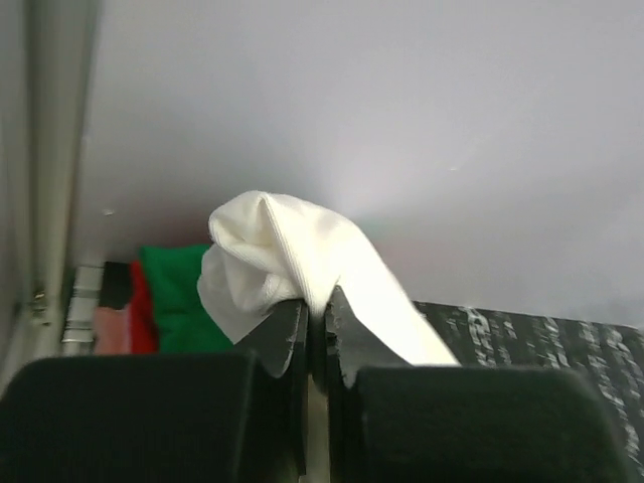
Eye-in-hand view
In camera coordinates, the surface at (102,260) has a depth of 34.5 centimetres.
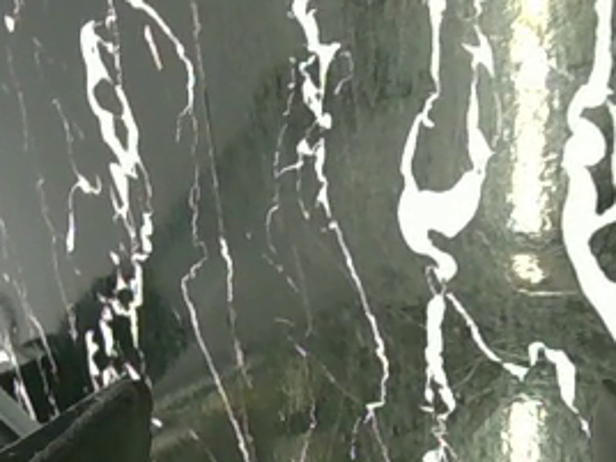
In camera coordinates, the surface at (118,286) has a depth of 30.5 centimetres.
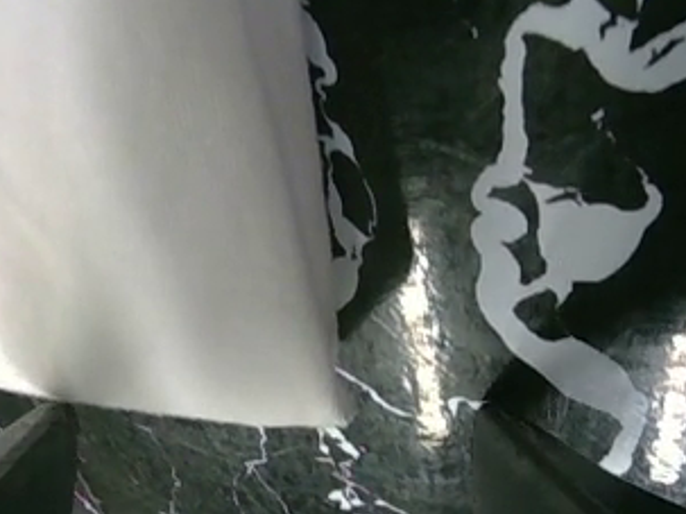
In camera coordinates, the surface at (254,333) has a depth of 13.1 centimetres.
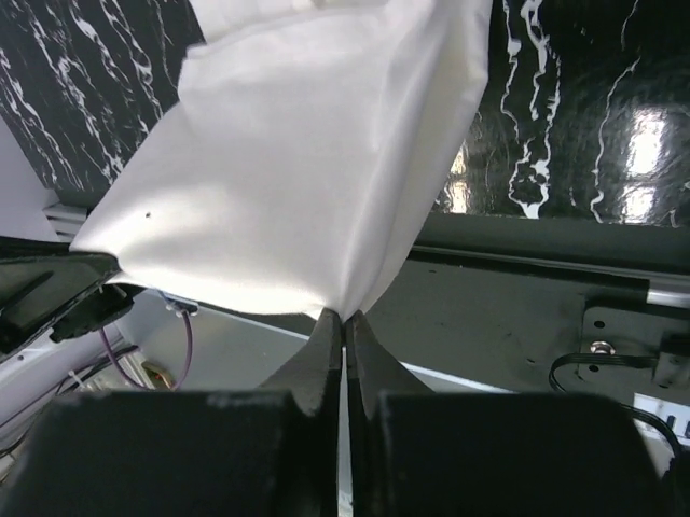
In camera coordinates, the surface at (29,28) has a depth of 45.3 centimetres.
